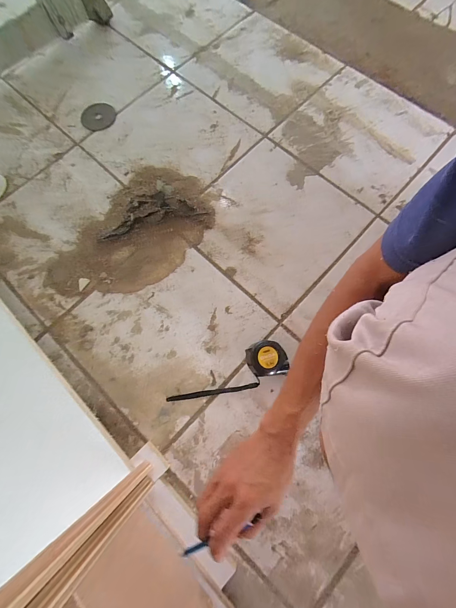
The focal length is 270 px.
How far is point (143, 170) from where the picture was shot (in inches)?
23.42

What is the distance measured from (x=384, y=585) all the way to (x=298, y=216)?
546mm

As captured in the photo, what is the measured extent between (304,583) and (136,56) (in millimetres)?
1131

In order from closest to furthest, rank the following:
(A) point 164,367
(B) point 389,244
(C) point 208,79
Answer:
(B) point 389,244, (A) point 164,367, (C) point 208,79

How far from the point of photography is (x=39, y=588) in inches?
7.17

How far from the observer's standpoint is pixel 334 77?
652 mm

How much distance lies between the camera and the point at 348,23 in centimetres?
69.3

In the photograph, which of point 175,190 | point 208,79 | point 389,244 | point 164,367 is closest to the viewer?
point 389,244

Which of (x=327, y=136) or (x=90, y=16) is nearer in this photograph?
(x=327, y=136)

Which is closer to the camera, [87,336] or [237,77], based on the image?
[87,336]

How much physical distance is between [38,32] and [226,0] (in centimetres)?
49.0

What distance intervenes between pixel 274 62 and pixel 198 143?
299 mm

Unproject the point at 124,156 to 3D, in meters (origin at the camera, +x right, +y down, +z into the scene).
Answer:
(-0.230, -0.327, 0.608)

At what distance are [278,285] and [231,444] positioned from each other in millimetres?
287

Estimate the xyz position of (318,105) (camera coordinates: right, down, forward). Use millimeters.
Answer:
(209, -458, 631)

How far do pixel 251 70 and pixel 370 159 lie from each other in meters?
0.367

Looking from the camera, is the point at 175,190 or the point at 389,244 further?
the point at 175,190

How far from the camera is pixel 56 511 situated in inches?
23.45

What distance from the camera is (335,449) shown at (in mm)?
124

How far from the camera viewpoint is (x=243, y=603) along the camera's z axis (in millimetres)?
391

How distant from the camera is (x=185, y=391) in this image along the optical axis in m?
0.468

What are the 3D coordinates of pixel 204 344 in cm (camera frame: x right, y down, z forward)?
(-4.2, 7.2, 49.0)

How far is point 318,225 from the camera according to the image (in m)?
0.547
